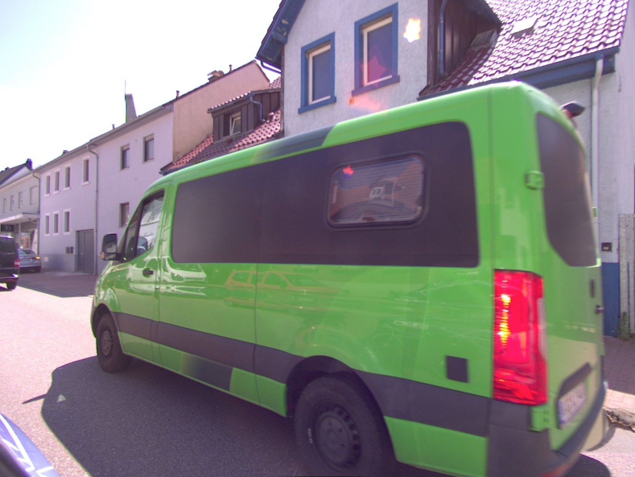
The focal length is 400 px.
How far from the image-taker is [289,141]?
290 centimetres

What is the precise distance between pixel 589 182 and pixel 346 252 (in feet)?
4.00

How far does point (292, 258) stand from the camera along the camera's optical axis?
264 cm

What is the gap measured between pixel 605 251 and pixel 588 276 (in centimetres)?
11

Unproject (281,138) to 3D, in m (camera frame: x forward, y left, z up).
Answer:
(2.95, 0.27, 0.72)

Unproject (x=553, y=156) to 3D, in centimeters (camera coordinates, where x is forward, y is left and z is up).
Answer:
(161, -98, 33)

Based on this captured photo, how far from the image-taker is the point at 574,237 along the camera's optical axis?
1566 mm

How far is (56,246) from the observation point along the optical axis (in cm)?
2608

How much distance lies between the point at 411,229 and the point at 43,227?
32690 mm

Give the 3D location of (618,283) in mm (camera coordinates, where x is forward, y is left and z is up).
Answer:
(1460, -1132, -164)

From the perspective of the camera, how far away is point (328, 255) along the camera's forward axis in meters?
2.46

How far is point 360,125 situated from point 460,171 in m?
0.71

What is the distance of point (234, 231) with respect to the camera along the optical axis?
3127mm

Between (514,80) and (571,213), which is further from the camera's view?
(514,80)

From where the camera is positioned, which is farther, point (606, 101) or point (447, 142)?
point (447, 142)

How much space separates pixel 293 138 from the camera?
2.85 meters

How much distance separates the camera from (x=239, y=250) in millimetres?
3140

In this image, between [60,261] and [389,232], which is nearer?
[389,232]

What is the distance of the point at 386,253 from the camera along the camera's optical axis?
209 cm

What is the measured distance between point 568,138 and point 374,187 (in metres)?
0.95

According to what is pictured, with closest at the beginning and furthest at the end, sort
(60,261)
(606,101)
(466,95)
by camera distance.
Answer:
(606,101)
(466,95)
(60,261)

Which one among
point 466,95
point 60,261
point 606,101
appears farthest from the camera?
point 60,261

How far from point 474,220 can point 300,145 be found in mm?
1369
